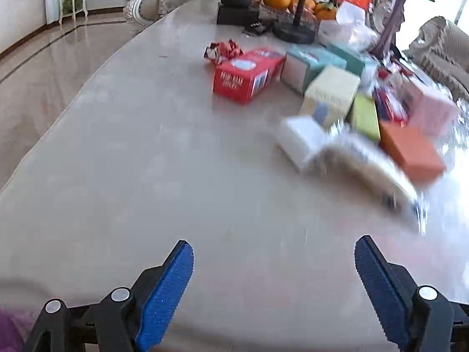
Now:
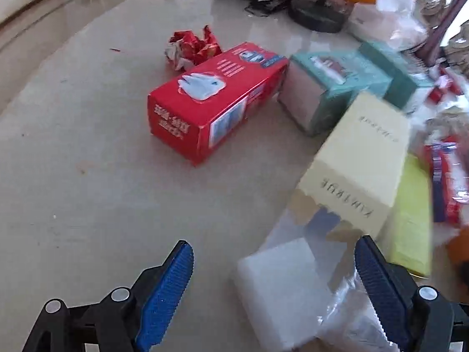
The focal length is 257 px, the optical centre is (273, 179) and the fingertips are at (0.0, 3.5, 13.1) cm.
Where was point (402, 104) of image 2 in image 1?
[356, 73]
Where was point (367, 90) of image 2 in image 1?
[332, 65]
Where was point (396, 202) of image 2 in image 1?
[354, 102]
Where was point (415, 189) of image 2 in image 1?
[367, 105]
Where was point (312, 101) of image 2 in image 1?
[301, 73]
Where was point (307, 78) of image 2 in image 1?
[297, 61]
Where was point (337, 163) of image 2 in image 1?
[319, 87]
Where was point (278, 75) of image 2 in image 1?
[280, 64]
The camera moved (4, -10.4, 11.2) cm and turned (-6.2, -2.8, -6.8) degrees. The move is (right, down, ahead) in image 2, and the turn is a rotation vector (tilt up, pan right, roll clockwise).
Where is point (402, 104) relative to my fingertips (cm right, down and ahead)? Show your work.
In image 1: (356, 73)
Lens distortion: too large to triangulate
Depth ≈ 22.8 cm
Right of the camera ≈ 13.0 cm
Down from the camera ≈ -7.5 cm
Offset = (right, down, depth) − fingertips = (13.0, -7.5, 22.8) − (0.0, 3.5, 13.1) = (13.0, -11.0, 9.7) cm
Is that point where the fingertips would close? no
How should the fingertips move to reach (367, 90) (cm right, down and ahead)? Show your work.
In image 1: (332, 65)
Lens distortion: too large to triangulate
Depth ≈ 16.8 cm
Right of the camera ≈ 6.7 cm
Down from the camera ≈ -6.4 cm
Offset = (right, down, depth) − fingertips = (6.7, -6.4, 16.8) − (0.0, 3.5, 13.1) = (6.7, -9.9, 3.7) cm
Is that point where the fingertips would close? no
